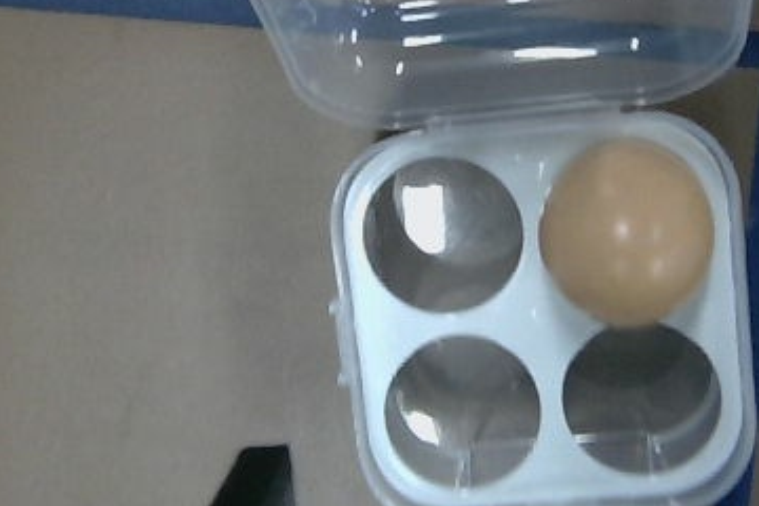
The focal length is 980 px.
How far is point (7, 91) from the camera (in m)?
0.28
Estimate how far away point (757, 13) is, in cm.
26.8
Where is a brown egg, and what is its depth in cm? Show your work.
Location: (627, 222)
Endpoints: (571, 165), (685, 298)
Size in pixels = sqrt((685 - 571)^2 + (298 - 165)^2) = 175 px
Actual size ≈ 4.1 cm
Depth = focal length * actual size / size in pixels = 980 * 4.1 / 175 = 23.0 cm
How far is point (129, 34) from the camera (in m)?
0.28
